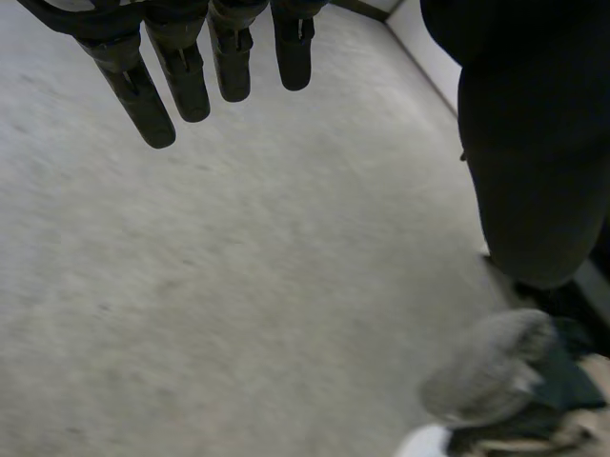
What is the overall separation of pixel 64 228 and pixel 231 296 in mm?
331

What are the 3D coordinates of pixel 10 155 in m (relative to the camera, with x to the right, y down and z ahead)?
(-0.525, -0.135, 0.658)

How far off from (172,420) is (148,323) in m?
0.166

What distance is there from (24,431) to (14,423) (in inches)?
0.66

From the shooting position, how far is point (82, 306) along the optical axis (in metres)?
0.606

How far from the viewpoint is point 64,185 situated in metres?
0.689

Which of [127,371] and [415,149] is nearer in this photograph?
[127,371]

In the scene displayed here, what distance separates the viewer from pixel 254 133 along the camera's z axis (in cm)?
111.9

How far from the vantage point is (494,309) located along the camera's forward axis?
145.0 cm

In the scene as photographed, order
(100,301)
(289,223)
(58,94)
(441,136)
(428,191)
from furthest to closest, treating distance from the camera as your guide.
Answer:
1. (441,136)
2. (428,191)
3. (289,223)
4. (58,94)
5. (100,301)

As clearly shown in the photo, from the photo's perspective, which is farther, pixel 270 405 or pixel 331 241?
pixel 331 241

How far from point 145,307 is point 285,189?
528 millimetres

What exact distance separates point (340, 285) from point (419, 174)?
0.899m

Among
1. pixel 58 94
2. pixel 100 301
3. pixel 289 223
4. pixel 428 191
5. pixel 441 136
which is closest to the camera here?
pixel 100 301

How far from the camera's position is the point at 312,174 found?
118.7 centimetres

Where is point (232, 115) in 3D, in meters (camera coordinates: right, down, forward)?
(-0.218, -0.342, 1.100)

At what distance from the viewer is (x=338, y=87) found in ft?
5.451

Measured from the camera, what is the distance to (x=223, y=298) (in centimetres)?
77.2

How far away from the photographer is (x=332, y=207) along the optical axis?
1.162 m

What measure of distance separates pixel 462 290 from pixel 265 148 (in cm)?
88.0

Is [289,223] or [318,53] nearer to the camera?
[289,223]

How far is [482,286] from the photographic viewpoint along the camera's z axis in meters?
1.501

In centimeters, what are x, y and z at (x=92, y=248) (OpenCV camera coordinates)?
(-38.0, 3.1, 66.3)
